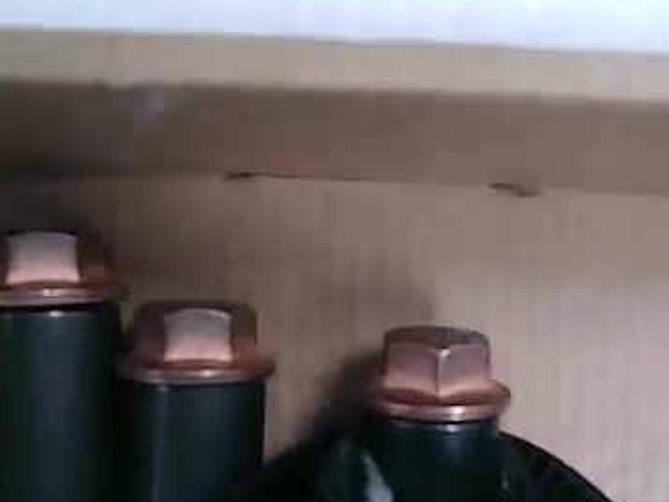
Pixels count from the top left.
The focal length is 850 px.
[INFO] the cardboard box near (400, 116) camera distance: 10 centimetres
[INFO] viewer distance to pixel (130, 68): 9 centimetres
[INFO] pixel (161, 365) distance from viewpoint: 11 centimetres
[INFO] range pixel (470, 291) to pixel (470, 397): 3 centimetres
